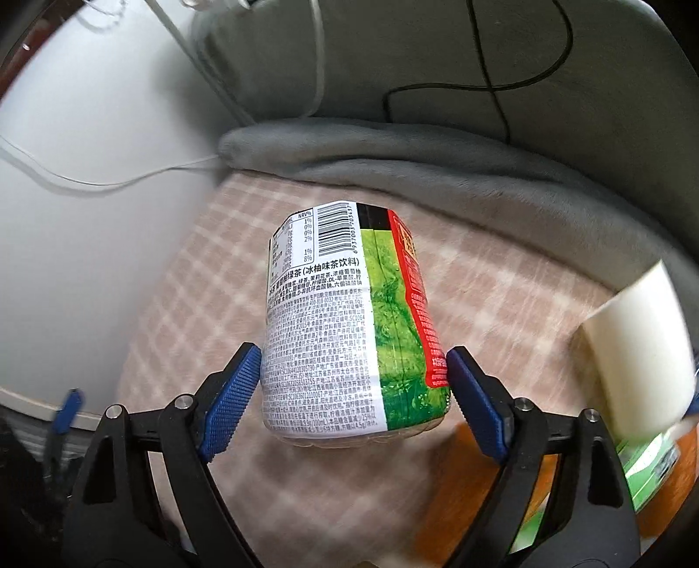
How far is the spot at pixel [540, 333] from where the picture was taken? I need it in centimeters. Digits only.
15.1

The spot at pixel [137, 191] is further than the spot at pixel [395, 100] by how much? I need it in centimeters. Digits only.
9.5

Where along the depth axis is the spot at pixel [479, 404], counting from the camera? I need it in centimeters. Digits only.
7.5

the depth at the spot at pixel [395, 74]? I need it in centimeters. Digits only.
16.0

